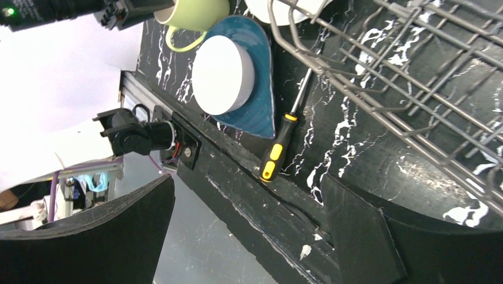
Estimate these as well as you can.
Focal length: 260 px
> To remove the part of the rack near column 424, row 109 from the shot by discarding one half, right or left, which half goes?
right
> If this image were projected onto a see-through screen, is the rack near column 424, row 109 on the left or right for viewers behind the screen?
left
